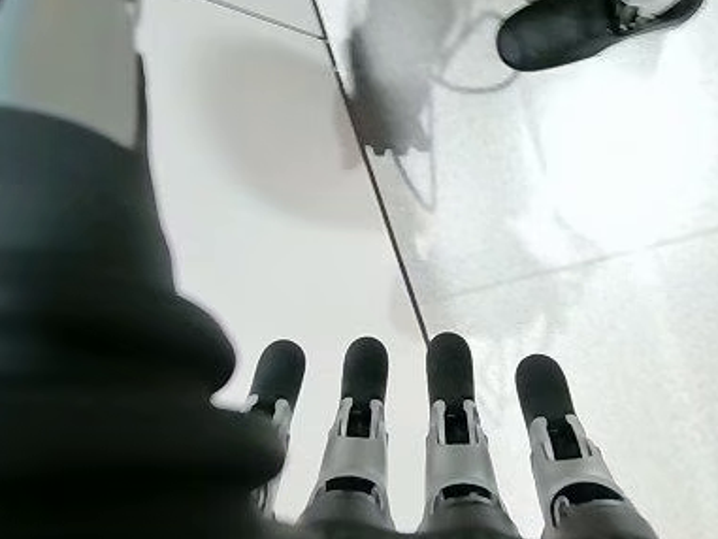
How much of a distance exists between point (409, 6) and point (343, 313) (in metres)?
0.34

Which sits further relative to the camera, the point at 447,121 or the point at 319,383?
the point at 447,121

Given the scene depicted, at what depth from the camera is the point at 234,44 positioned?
365 millimetres

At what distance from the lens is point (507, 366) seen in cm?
65.5

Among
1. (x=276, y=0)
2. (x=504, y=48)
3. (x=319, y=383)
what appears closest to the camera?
(x=319, y=383)

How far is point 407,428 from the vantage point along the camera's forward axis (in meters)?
0.48

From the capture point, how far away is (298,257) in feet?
1.21

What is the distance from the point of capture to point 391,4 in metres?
0.58

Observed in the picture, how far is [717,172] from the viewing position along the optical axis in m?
0.56

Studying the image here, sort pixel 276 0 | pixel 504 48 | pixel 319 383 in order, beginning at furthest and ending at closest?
pixel 504 48 → pixel 276 0 → pixel 319 383

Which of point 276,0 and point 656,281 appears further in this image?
point 656,281

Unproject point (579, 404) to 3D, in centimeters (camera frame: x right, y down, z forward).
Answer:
(24.2, 14.7, 65.2)

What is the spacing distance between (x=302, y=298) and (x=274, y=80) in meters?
0.16

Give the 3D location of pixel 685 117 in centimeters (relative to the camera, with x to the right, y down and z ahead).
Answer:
(31.0, -14.5, 55.0)

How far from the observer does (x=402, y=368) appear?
503 millimetres

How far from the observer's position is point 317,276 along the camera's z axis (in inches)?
15.20

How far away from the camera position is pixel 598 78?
1.830 ft

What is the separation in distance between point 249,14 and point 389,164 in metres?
0.26

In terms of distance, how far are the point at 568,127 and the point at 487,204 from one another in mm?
110

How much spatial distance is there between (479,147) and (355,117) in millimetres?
134

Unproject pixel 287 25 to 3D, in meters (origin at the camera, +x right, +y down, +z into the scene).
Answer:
(-0.055, -0.190, 0.456)

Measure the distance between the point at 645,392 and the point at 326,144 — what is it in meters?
0.43

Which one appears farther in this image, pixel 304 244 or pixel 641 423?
pixel 641 423
